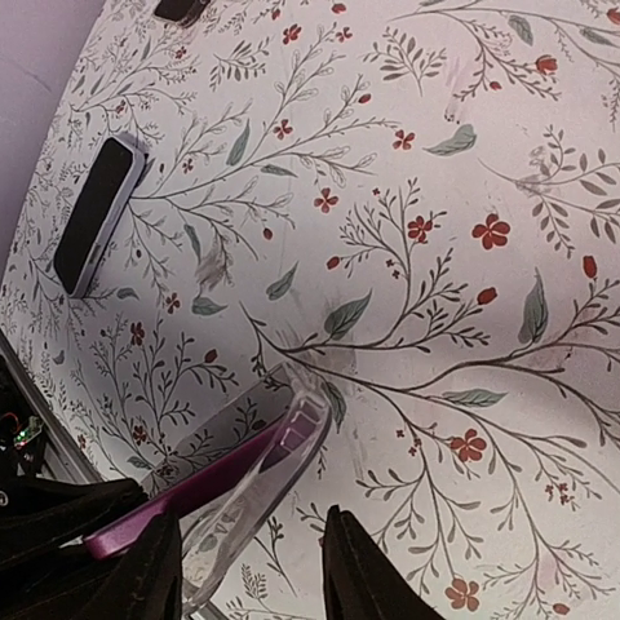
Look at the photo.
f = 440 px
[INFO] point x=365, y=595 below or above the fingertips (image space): below
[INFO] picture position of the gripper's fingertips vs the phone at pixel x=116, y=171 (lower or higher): lower
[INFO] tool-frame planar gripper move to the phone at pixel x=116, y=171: left by 112 mm / up by 42 mm
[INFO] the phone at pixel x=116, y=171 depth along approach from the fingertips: 315 mm
